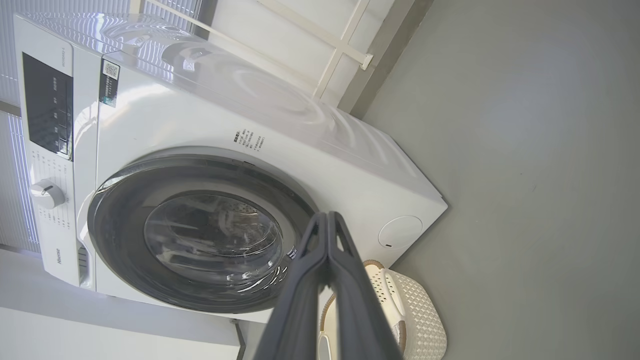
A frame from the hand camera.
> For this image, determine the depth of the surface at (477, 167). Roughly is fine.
532 millimeters
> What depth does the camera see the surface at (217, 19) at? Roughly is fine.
963 millimeters
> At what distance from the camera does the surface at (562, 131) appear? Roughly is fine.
402 millimeters
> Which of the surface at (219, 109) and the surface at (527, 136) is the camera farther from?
the surface at (527, 136)
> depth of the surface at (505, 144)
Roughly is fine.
490 millimeters
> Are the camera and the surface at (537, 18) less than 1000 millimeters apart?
yes
